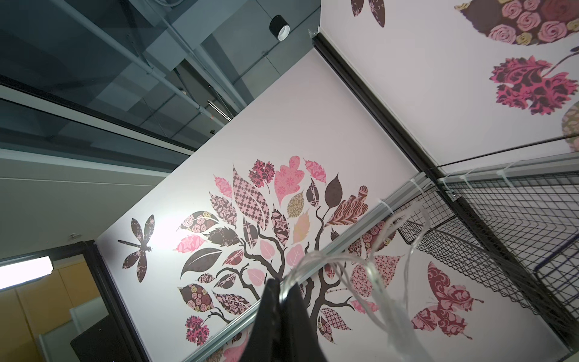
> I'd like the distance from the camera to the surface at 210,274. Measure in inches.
25.6 in.
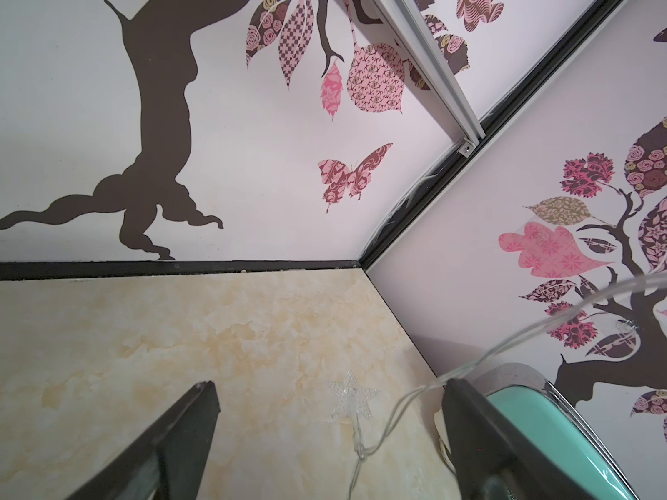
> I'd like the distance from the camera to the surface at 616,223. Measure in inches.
21.8 in.
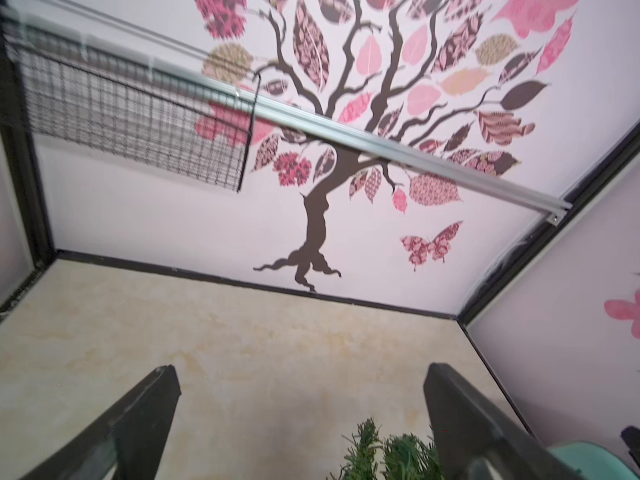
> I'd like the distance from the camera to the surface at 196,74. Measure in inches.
16.2 in.
